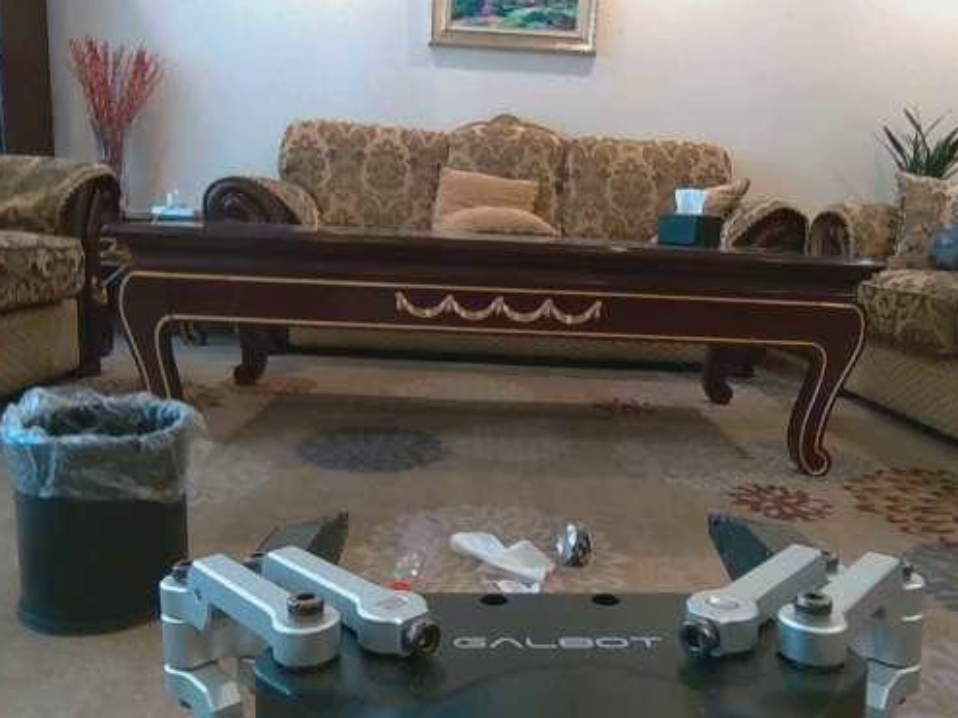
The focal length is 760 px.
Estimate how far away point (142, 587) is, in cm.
102.6
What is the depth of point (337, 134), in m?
3.429
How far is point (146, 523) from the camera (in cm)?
101.4
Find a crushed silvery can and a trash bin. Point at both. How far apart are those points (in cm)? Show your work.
Crushed silvery can: pixel (573, 546), depth ~ 124.6 cm
Trash bin: pixel (97, 465), depth ~ 95.5 cm
Offset across the image ~ 65.6 cm
Depth offset = 124.6 - 95.5 = 29.1 cm
Straight-line distance = sqrt(offset across the image**2 + depth offset**2) = sqrt(65.6**2 + 29.1**2) = 71.8 cm
